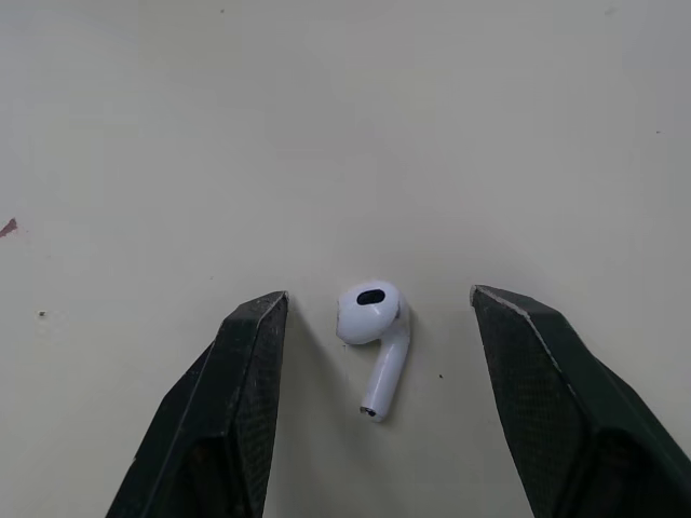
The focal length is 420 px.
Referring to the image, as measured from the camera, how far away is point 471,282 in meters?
0.111

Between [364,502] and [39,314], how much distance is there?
102mm

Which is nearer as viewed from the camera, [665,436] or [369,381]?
[665,436]

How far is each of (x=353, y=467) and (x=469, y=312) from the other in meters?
0.047

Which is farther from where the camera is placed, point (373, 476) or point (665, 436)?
point (373, 476)

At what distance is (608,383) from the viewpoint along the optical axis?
6.2 cm

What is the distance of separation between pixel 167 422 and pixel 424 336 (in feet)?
0.210

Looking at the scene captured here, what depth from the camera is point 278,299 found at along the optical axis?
0.094 m

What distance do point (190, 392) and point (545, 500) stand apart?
2.38 inches

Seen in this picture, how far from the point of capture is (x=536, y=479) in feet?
0.232

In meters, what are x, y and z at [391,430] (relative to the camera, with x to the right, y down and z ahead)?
(0.010, 0.040, 0.098)

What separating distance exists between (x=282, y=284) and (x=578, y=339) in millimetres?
69

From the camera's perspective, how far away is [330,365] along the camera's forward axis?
0.338 ft

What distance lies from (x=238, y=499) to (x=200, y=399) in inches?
0.67

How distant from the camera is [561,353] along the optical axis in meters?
0.066

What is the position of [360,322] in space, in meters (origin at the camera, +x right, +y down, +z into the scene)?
(0.003, 0.015, 0.101)

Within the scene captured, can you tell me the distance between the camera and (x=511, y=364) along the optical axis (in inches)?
3.14

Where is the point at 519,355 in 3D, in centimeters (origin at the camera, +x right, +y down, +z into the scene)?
(3.1, 1.7, 7.6)

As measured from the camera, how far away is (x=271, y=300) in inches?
3.63

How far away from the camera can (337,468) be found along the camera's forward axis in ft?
0.312
